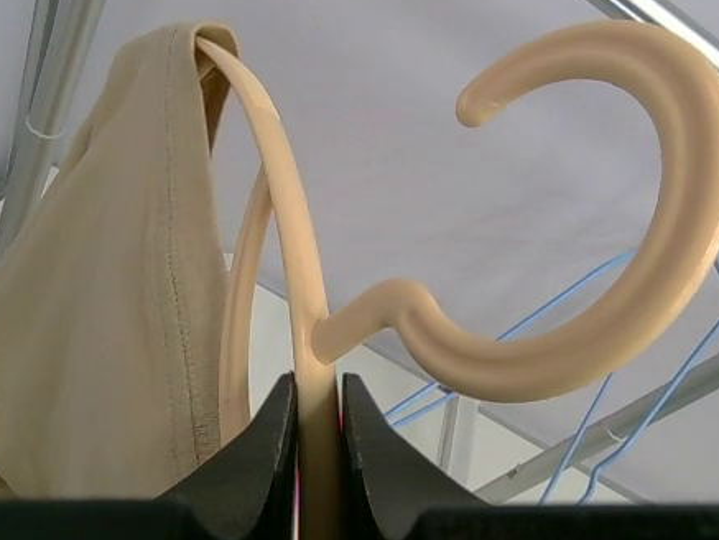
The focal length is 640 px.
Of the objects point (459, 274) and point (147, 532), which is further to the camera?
point (459, 274)

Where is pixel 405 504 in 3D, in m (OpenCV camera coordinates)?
(0.006, 0.029, 0.077)

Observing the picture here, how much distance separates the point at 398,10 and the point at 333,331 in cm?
47.9

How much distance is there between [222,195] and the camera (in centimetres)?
72.0

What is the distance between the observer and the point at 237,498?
0.079 metres

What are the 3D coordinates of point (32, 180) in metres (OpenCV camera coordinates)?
(-0.235, -0.064, 0.453)

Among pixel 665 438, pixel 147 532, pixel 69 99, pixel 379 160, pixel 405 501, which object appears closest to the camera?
pixel 147 532

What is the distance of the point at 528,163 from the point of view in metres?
0.621

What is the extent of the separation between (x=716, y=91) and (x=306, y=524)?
0.315ft

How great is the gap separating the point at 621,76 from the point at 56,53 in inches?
14.31

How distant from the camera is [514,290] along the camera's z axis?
2.384 ft

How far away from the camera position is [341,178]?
2.213ft

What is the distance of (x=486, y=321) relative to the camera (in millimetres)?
766

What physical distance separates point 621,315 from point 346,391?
0.187 ft

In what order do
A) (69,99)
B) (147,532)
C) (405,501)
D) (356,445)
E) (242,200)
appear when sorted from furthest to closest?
1. (242,200)
2. (69,99)
3. (356,445)
4. (405,501)
5. (147,532)

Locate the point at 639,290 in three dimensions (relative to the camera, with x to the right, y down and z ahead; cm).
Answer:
(4.2, 0.3, 9.9)

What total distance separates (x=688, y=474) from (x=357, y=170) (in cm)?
63.0

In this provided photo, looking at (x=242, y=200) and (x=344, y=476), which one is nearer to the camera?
(x=344, y=476)

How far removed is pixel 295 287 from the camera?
0.471 ft

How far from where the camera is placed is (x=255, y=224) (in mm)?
174

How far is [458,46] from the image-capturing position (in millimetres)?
563

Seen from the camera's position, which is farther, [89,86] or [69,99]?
[89,86]

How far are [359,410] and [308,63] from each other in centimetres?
52.8
